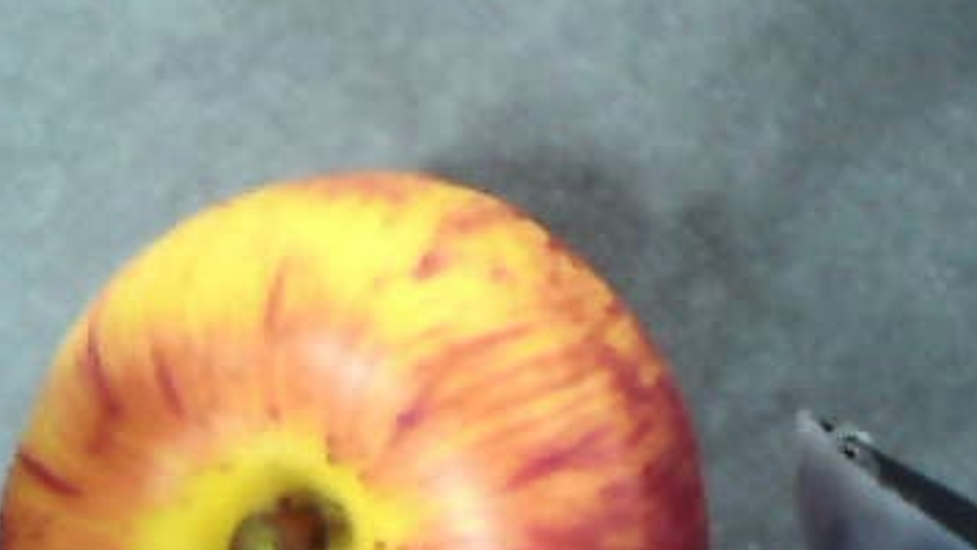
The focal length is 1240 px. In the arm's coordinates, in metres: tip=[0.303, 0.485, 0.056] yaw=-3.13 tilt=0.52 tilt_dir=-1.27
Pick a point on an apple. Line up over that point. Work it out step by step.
Apple: pixel (348, 518)
Going straight down, the gripper lands at: (395, 447)
Error right in the picture ~ 0.000 m
Error up in the picture ~ -0.004 m
Picture right, in the arm's axes = (cos(yaw), sin(yaw)) = (cos(-3.13), sin(-3.13)) = (-1.000, -0.012)
Picture up, in the arm's axes = (-sin(yaw), cos(yaw)) = (0.012, -1.000)
Move = error right * picture right + error up * picture up = 0.000 * (-1.000, -0.012) + (-0.004) * (0.012, -1.000) = (0.000, 0.004) m
Target = tip + move = (0.303, 0.485) + (0.000, 0.004) = (0.303, 0.489) m
Distance to move = sqrt(0.000**2 + 0.004**2) = 0.004 m
Lined up to begin with (within 0.02 m)? 0.004 < 0.02, so yes
